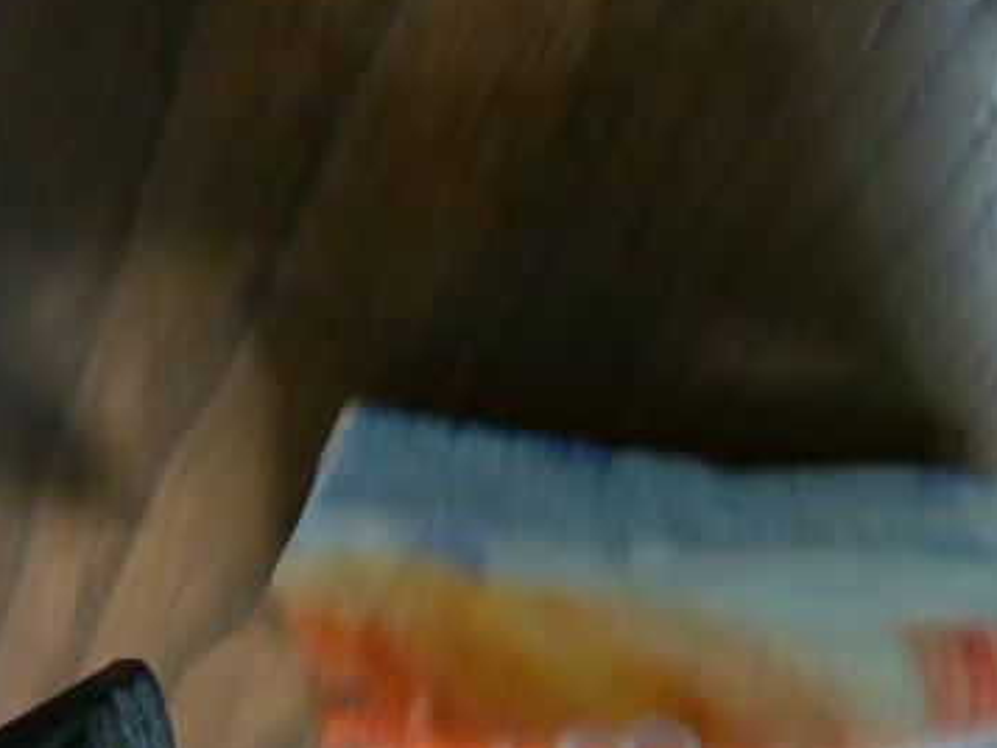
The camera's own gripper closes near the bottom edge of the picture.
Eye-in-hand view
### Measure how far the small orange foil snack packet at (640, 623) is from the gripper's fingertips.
approximately 0.018 m

